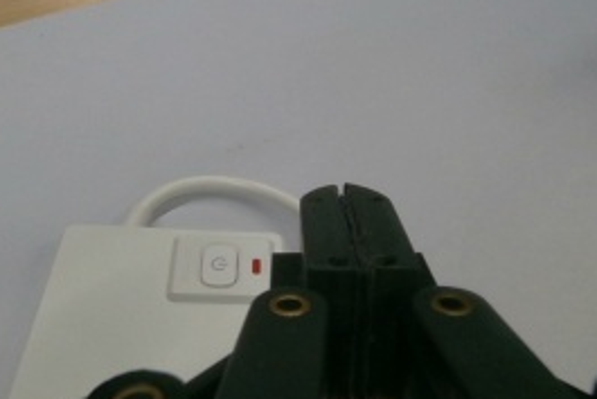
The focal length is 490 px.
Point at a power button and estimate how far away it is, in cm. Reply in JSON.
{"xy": [219, 255], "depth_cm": 18.5}
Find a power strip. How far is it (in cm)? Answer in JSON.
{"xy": [152, 289], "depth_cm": 17.5}
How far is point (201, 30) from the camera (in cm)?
33.4
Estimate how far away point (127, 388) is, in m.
0.060
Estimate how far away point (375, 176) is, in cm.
26.0
